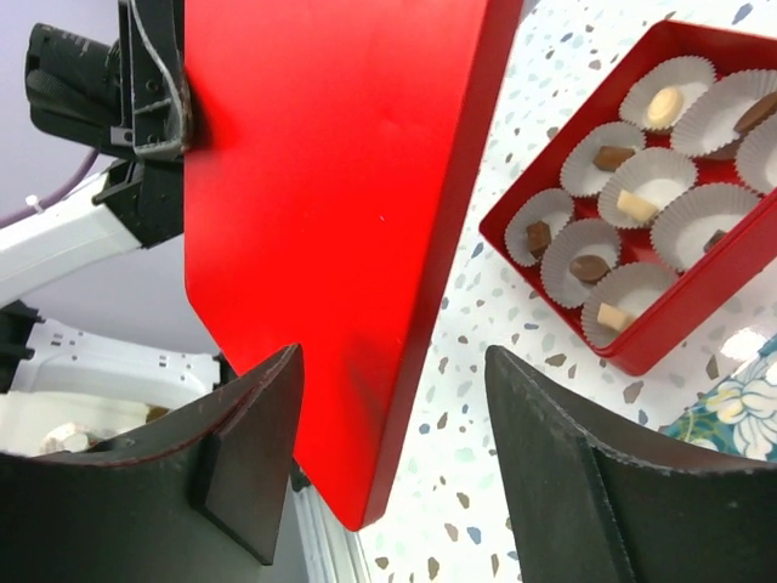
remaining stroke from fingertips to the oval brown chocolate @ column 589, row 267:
213 millimetres
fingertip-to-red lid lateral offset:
Left 14 millimetres
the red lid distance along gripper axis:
54 millimetres
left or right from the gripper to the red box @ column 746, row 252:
Right
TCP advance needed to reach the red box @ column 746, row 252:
151 millimetres
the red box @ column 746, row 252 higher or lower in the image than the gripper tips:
Higher
